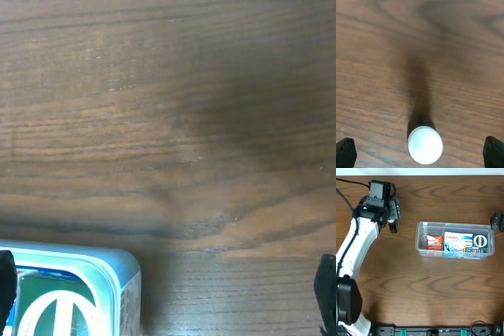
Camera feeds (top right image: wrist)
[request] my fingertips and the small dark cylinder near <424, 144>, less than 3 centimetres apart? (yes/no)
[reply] No.
